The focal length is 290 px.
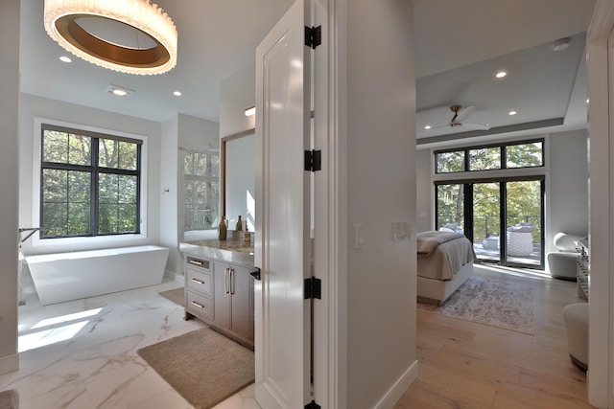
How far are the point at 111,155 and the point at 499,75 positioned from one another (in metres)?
5.88

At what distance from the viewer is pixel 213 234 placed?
5.14 metres

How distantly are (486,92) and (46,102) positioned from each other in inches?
250

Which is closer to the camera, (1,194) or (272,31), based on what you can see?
(272,31)

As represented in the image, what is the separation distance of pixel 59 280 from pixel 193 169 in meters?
2.39

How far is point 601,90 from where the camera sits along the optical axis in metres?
1.80

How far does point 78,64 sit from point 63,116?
5.29ft

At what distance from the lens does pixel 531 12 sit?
225 cm

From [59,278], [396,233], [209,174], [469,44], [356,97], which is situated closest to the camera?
[356,97]

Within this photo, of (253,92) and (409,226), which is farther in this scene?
(253,92)

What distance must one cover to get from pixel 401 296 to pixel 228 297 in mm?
1560

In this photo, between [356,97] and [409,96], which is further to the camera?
[409,96]

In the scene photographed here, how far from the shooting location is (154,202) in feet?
17.1

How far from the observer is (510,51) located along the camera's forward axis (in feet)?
9.14

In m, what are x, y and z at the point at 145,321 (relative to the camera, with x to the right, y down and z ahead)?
(-1.79, 1.29, 3.18)

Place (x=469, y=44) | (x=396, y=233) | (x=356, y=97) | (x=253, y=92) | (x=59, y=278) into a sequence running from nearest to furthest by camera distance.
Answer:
(x=356, y=97) < (x=396, y=233) < (x=469, y=44) < (x=253, y=92) < (x=59, y=278)

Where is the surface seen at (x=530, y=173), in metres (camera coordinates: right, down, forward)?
(4.61, -0.63, 5.94)

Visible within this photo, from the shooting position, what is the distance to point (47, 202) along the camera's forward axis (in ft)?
13.8

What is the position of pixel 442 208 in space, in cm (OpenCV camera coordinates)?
(335, 9, 709)

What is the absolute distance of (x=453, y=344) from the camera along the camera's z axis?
2.67 metres

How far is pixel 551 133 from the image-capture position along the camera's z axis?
5.74 meters

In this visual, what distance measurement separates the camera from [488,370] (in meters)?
2.24

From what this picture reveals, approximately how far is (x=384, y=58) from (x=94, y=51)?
2019 millimetres
